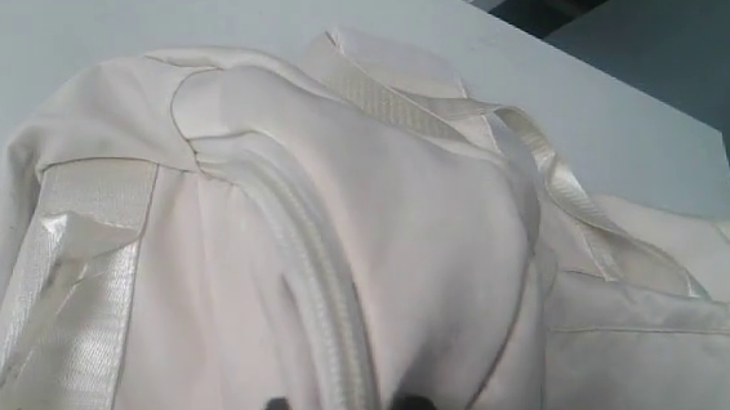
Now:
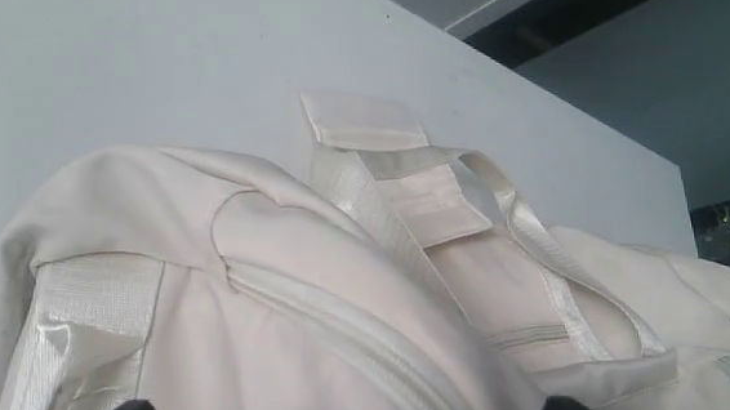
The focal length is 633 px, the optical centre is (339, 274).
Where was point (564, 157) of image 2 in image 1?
[595, 123]
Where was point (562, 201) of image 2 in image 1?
[594, 169]
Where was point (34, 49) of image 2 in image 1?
[22, 27]
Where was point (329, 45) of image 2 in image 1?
[337, 13]
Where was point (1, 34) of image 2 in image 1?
out of view
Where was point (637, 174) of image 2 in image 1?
[676, 138]
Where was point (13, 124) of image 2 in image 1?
[2, 105]
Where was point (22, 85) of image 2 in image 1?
[10, 65]
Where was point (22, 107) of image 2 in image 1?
[11, 88]
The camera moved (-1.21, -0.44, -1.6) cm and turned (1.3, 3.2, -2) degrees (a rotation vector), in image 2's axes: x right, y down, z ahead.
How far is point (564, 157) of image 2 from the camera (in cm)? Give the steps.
Same point in image 1: (595, 123)
Lens distortion: small
Without the rotation = (595, 123) rotated by (-1.3, -3.2, 2) degrees = (558, 149)
Shift in y = 149 - 157 = -8 px, too small to triangulate
Estimated depth ≈ 65.2 cm
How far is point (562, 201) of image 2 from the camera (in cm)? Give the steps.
Same point in image 1: (594, 169)
Lens distortion: small
Without the rotation = (594, 169) rotated by (-1.3, -3.2, 2) degrees = (556, 194)
Shift in y = 194 - 201 = -7 px, too small to triangulate
Estimated depth ≈ 62.1 cm
